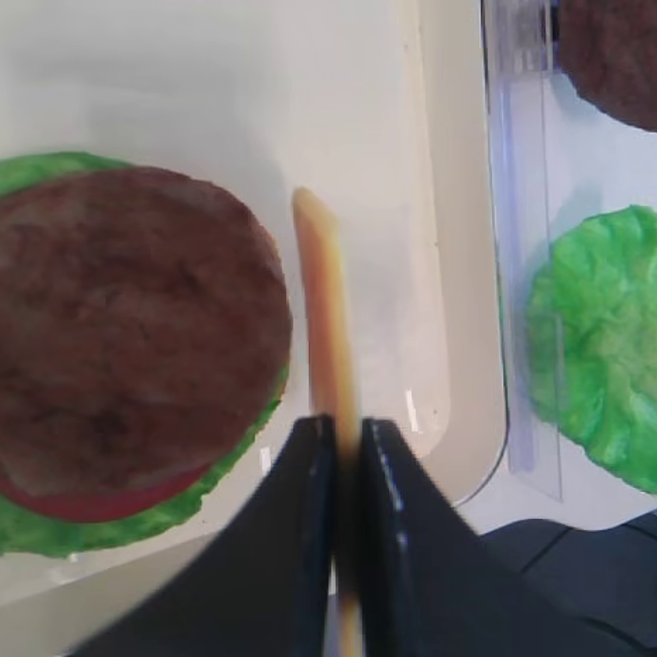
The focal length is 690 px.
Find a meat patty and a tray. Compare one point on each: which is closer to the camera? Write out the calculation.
Meat patty: pixel (112, 324), depth ≈ 17.9 cm
Tray: pixel (341, 89), depth ≈ 23.5 cm
Compare the depths: 17.9 < 23.5
Answer: meat patty
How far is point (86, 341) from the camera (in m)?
0.177
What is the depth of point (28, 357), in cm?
17.1
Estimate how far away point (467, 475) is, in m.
0.274
